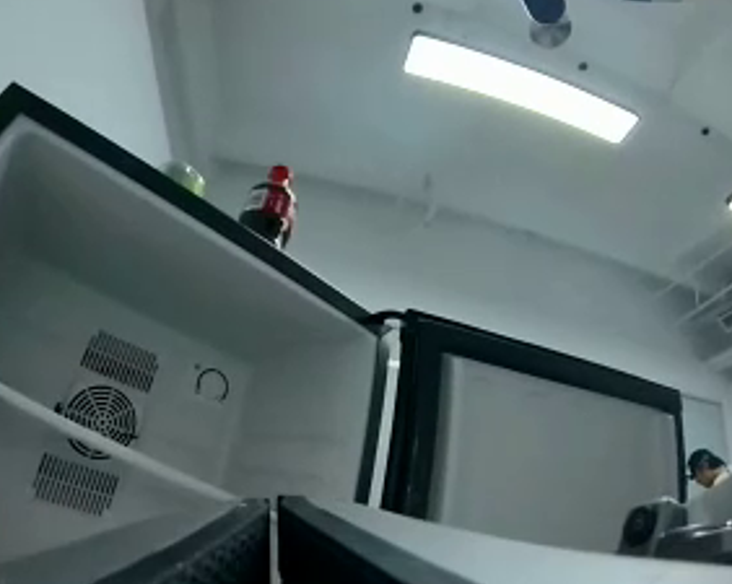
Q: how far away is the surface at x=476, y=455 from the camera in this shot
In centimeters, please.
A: 35
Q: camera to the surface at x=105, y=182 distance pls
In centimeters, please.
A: 23
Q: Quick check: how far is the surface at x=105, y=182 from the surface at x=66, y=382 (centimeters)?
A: 24
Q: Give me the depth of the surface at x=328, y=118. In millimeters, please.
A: 2556
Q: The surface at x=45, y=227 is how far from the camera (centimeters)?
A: 27
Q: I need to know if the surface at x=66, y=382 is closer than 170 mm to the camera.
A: nope
